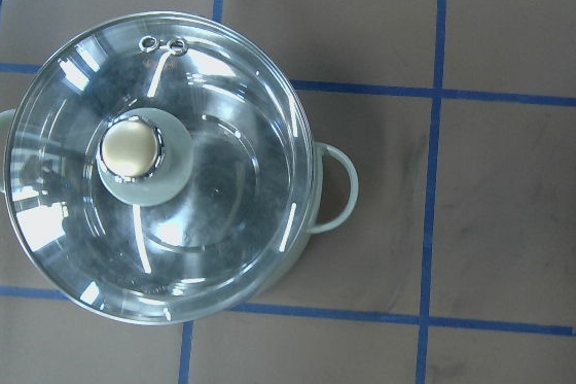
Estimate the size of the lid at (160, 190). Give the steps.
True span ~ 24.2 cm
Edge pixels: (160, 12), (160, 322)
Apparent span = 322 - 12 = 310 px
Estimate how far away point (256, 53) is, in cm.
36.9
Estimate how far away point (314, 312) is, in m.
0.493
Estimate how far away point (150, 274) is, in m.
0.432
